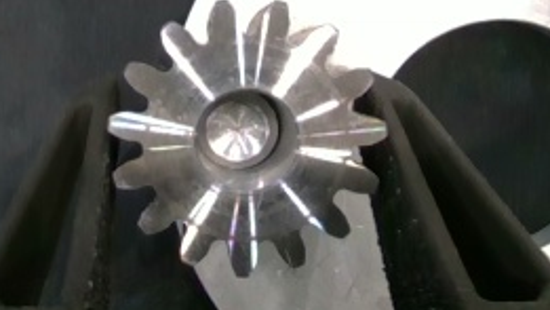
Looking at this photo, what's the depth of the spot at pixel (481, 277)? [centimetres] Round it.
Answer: Approximately 9 cm.
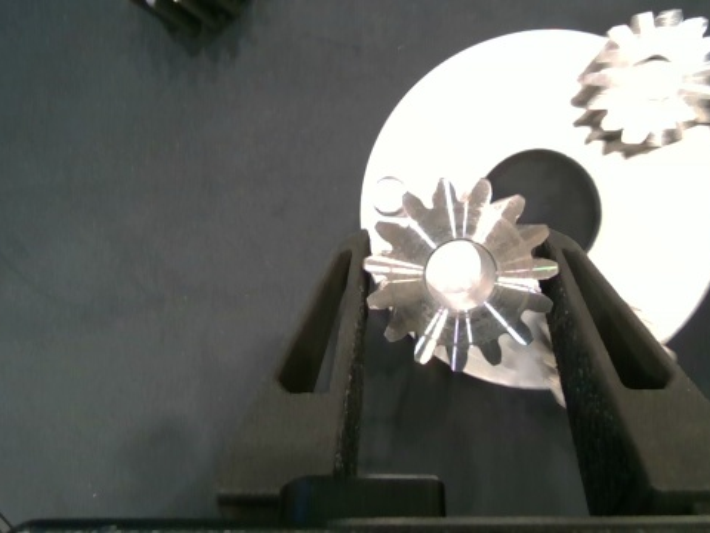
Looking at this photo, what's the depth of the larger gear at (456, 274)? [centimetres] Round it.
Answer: Approximately 10 cm.
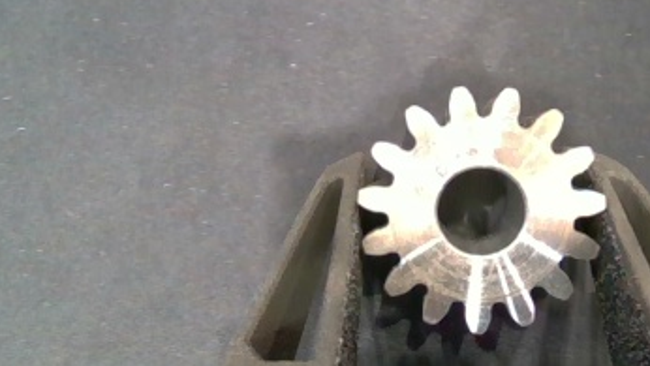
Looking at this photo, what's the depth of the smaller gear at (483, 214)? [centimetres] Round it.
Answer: Approximately 11 cm.
